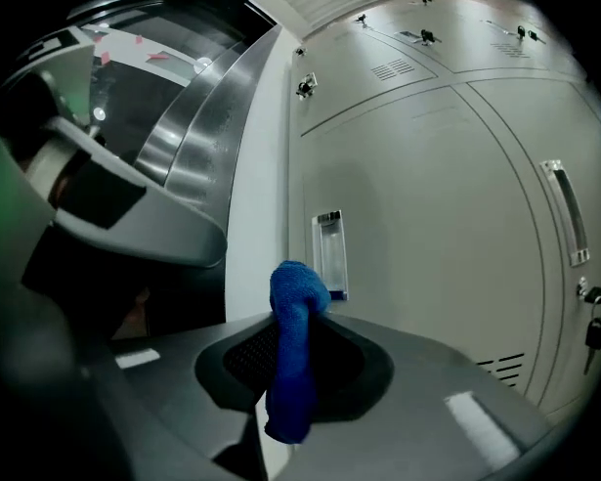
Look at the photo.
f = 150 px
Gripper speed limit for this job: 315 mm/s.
- Between the blue cloth @ (295, 330) and pixel (279, 133), what's closest to the camera?
- The blue cloth @ (295, 330) is nearer the lens.
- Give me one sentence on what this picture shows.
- A wrist or gripper camera view of a blue cloth held at the gripper, in front of light grey metal lockers with keys in some locks.
- Tell me the distance from the camera to pixel (382, 112).
- 15.2 centimeters or so.
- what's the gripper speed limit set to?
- 315 mm/s
- Camera-to-pixel (189, 143) range?
- The depth is 13.3 centimeters.
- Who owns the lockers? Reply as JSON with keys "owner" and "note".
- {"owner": null, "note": "can't tell who owns them from the photo"}
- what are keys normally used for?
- opening and closing locks
- Nearer to camera: pixel (231, 332), or pixel (380, 207)?
- Pixel (231, 332) is closest.
